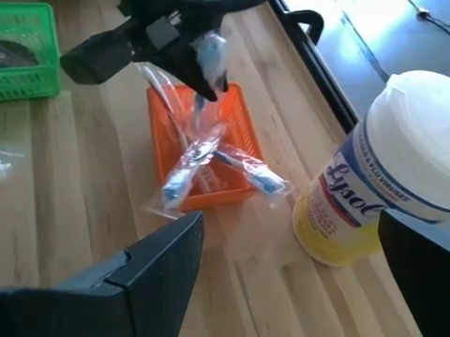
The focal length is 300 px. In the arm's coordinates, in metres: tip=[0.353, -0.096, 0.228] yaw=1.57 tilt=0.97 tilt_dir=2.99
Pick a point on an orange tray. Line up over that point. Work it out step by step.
Orange tray: at (240, 136)
Going straight down, the gripper lands at: (227, 315)
Error right in the image ~ -0.004 m
Error up in the image ~ 0.196 m
Image right, in the arm's axes = (cos(yaw), sin(yaw)) = (cos(1.57), sin(1.57)) = (0.001, 1.000)
Image up, in the arm's axes = (-sin(yaw), cos(yaw)) = (-1.000, 0.001)
Move = error right * image right + error up * image up = -0.004 * (0.001, 1.000) + 0.196 * (-1.000, 0.001) = (-0.196, -0.004) m
Goal = tip + move = (0.353, -0.096) + (-0.196, -0.004) = (0.157, -0.100) m
Distance to move = sqrt((-0.196)**2 + (-0.004)**2) = 0.196 m
Lined up before the move (within 0.02 m)? 0.196 >= 0.02, so no
